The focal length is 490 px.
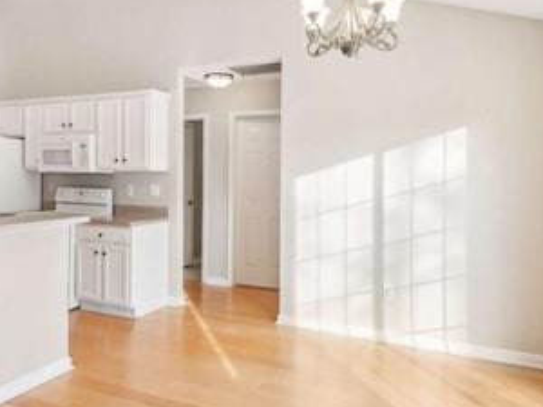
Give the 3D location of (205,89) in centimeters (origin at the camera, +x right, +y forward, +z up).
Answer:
(-82, 576, 139)

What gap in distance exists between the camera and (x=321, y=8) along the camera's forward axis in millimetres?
2536

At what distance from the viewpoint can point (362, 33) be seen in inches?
105

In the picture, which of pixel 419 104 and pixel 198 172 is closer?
pixel 419 104

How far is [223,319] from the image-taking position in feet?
15.0

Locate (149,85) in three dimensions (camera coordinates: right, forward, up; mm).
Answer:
(-1288, 4893, 1232)

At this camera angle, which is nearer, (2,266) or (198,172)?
(2,266)

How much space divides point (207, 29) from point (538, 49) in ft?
8.97

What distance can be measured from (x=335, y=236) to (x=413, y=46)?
5.32 ft

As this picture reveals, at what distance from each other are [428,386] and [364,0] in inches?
109

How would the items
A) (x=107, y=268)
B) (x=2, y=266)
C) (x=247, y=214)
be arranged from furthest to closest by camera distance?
(x=247, y=214) → (x=107, y=268) → (x=2, y=266)

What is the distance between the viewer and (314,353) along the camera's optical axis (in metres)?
3.80

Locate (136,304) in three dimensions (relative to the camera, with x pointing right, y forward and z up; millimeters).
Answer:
(-1275, 4525, -928)

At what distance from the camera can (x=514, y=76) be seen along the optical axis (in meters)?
3.59

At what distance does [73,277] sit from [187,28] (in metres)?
2.70

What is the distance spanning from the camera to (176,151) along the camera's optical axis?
16.0 feet

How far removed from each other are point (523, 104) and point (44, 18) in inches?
196

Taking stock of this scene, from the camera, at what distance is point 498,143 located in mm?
3670

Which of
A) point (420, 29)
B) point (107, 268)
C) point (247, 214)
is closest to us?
point (420, 29)

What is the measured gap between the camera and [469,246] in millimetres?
3792

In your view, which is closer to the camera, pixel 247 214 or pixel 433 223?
pixel 433 223

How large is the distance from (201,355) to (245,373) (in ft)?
1.44

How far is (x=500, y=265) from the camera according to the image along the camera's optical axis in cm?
374
